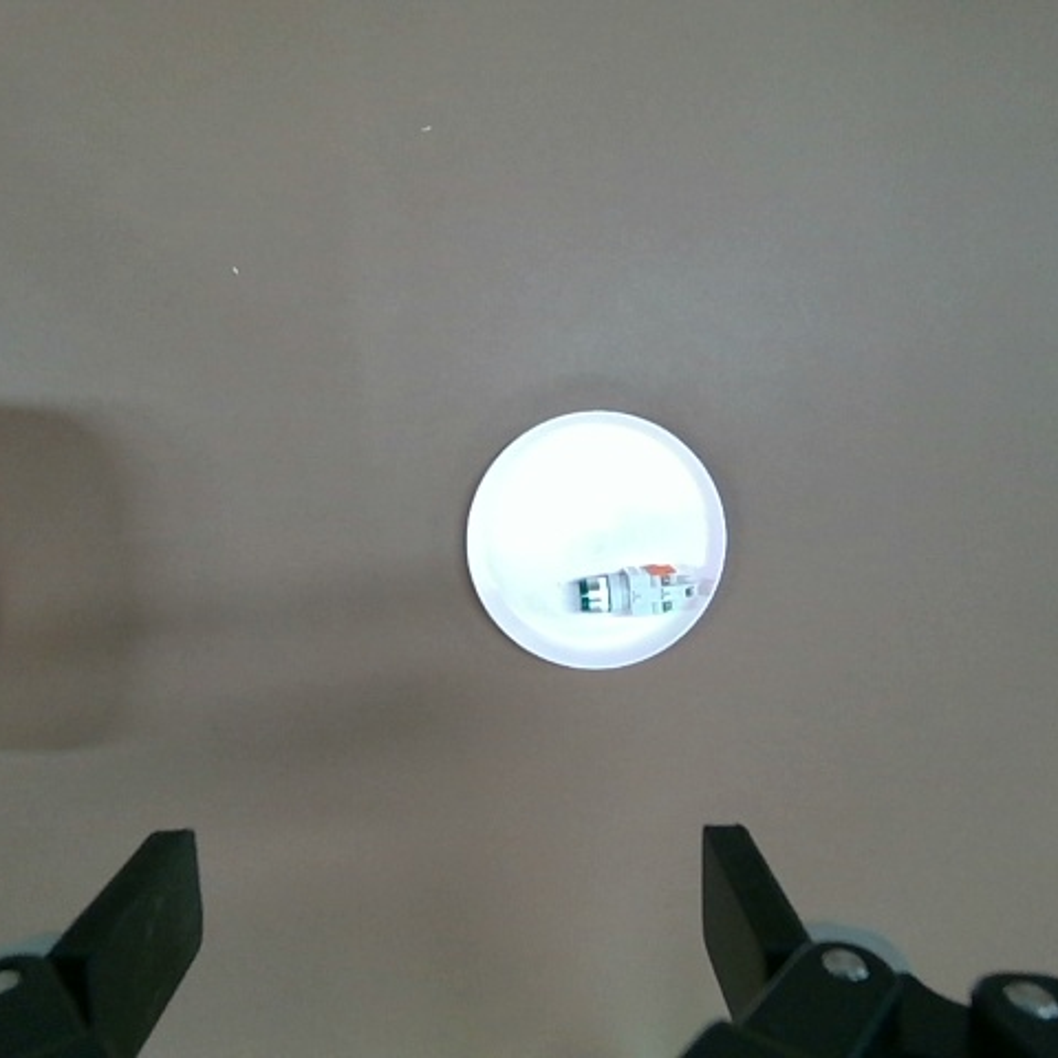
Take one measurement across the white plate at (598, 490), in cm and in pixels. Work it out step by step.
True span ≈ 18.6 cm
Opposite edges: (468, 541), (726, 541)
Span in pixels = 726 − 468 = 258 px
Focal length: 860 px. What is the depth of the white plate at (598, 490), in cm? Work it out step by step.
Distance from the camera = focal length × true span / span in pixels = 860 × 18.6 / 258 = 62.0 cm
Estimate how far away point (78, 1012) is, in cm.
10.6
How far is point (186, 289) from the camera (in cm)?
60.6
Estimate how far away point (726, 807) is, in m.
0.645
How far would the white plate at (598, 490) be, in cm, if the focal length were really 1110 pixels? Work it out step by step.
Distance from the camera = focal length × true span / span in pixels = 1110 × 18.6 / 258 = 80.0 cm
